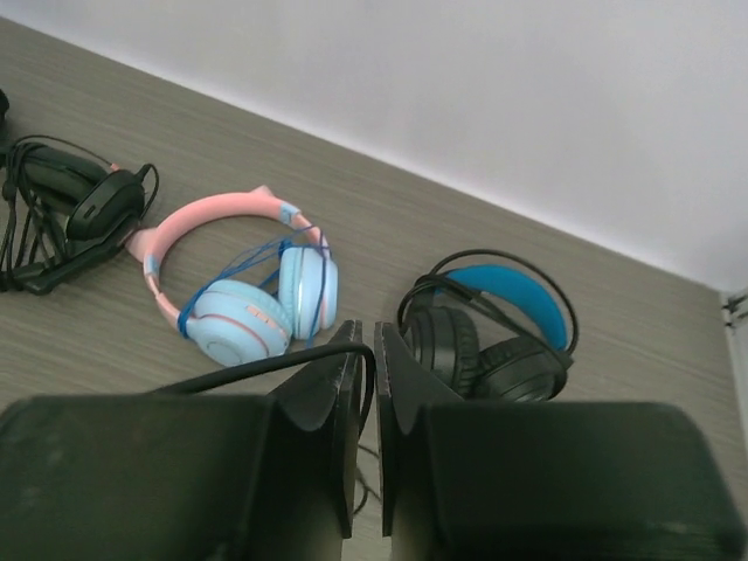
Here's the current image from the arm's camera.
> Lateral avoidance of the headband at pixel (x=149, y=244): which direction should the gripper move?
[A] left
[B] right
B
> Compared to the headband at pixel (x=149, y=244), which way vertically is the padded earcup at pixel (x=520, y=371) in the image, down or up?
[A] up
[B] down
B
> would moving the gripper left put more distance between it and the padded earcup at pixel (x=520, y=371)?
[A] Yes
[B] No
A
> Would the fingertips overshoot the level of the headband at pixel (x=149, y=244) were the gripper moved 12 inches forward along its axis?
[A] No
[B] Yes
B
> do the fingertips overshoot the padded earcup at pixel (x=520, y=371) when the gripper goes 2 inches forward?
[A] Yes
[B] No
B
